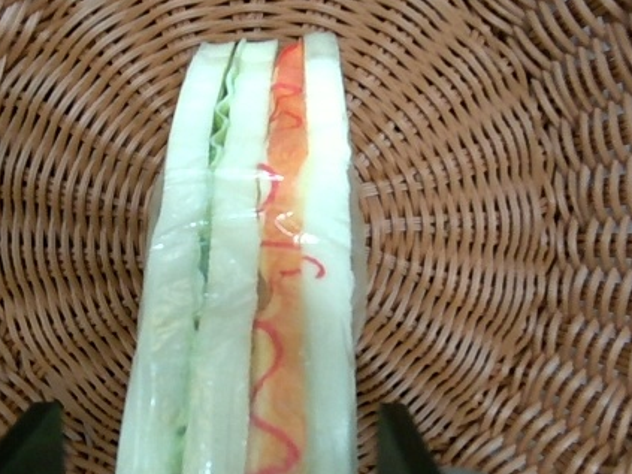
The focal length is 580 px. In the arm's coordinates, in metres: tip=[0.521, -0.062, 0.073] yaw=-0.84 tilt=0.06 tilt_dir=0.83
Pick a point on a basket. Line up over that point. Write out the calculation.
Basket: pixel (18, 12)
Spot straight below the gripper: (224, 416)
Gap right in the image ≈ -0.073 m
Gap up in the image ≈ 0.123 m
Image right, in the arm's axes = (cos(yaw), sin(yaw)) = (cos(-0.84), sin(-0.84)) = (0.667, -0.745)
Image up, in the arm's axes = (-sin(yaw), cos(yaw)) = (0.745, 0.667)
Move = gap right × image right + gap up × image up = -0.073 × (0.667, -0.745) + 0.123 × (0.745, 0.667) = (0.043, 0.136) m
Goal = tip + move = (0.521, -0.062) + (0.043, 0.136) = (0.564, 0.074) m
Length of the move = √(0.043² + 0.136²) = 0.143 m
Lined up to begin with (within 0.02 m)? 0.143 ≥ 0.02, so no
